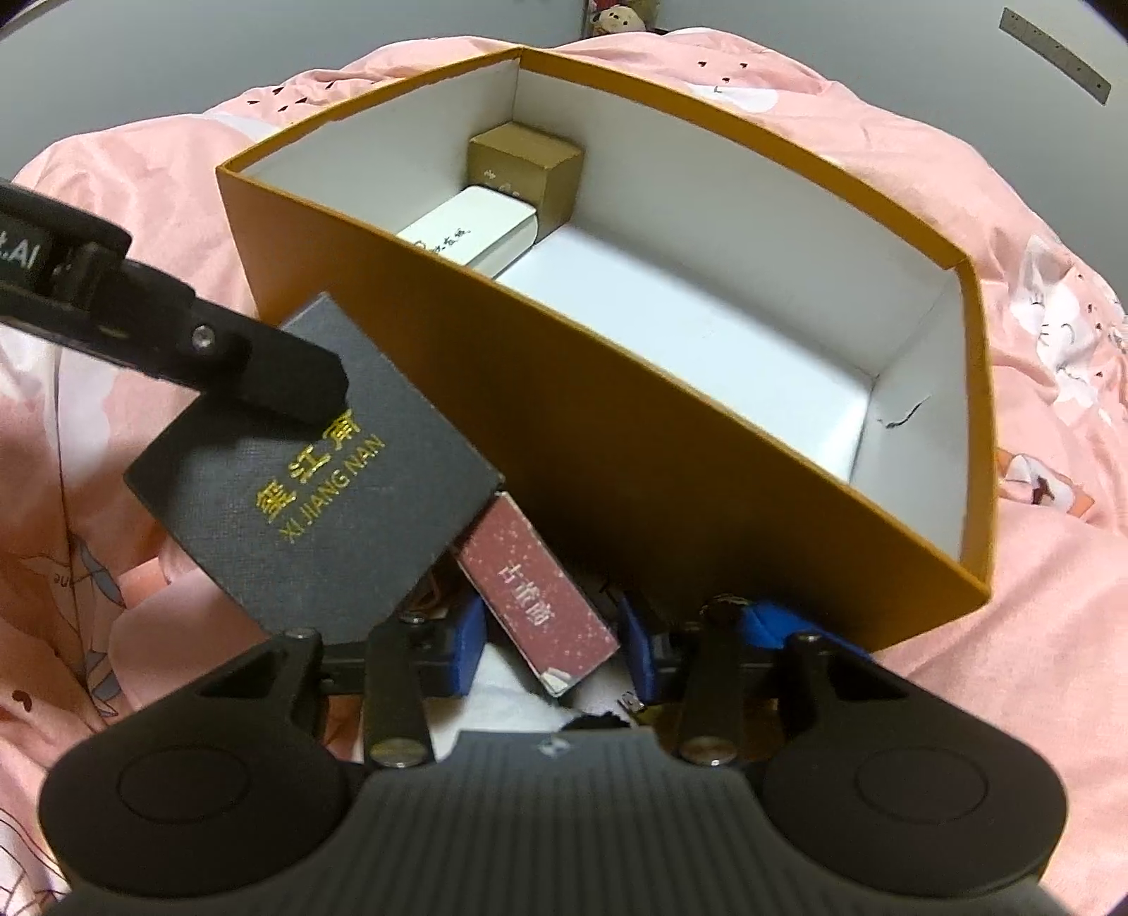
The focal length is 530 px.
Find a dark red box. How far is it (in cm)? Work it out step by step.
Location: (536, 589)
Opposite edges: (476, 523), (589, 674)
Size in pixels = sqrt((589 - 476)^2 + (674 - 523)^2) = 189 px
True size ≈ 4.8 cm
Depth = focal length * true size / size in pixels = 530 * 4.8 / 189 = 13.5 cm
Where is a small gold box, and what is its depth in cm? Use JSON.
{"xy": [526, 166], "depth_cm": 27.1}
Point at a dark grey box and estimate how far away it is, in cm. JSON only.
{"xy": [311, 466], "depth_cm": 11.5}
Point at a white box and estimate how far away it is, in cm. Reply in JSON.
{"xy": [469, 230], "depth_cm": 27.1}
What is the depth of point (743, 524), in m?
0.14
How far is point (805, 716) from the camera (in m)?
0.07
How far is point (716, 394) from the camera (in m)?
0.27
